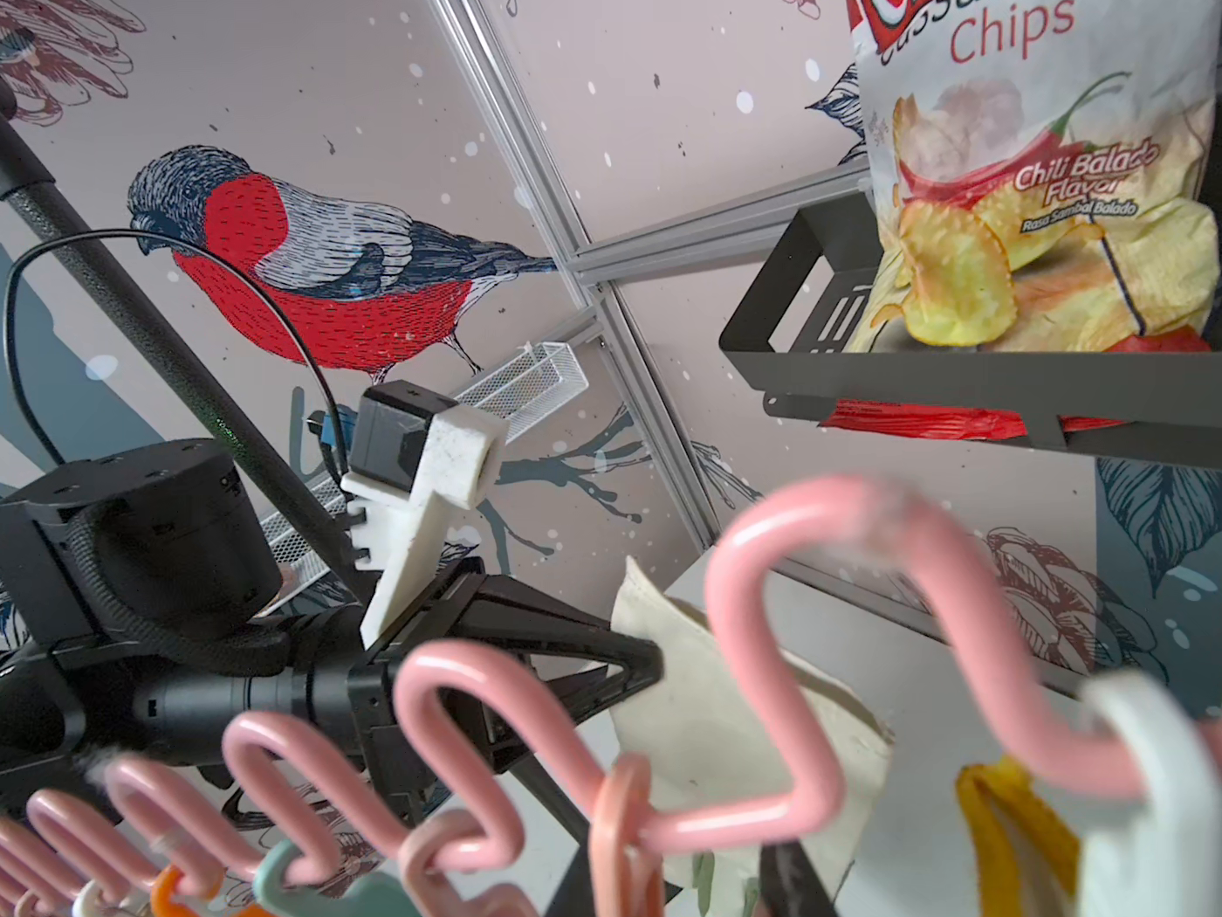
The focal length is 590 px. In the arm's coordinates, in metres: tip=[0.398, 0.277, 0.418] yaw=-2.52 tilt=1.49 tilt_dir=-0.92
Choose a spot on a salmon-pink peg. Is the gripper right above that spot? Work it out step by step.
Salmon-pink peg: pixel (631, 865)
Spot straight below the gripper: (687, 847)
Offset right in the picture ≈ -0.003 m
Offset up in the picture ≈ -0.010 m
Picture right, in the arm's axes = (cos(yaw), sin(yaw)) = (cos(-2.52), sin(-2.52)) = (-0.813, -0.582)
Picture up, in the arm's axes = (-sin(yaw), cos(yaw)) = (0.582, -0.813)
Move = offset right × picture right + offset up × picture up = -0.003 × (-0.813, -0.582) + (-0.010) × (0.582, -0.813) = (-0.003, 0.010) m
Goal = tip + move = (0.398, 0.277) + (-0.003, 0.010) = (0.395, 0.287) m
Length of the move = √((-0.003)² + 0.010²) = 0.010 m
Lined up (within 0.02 m)? 0.010 < 0.02, so yes
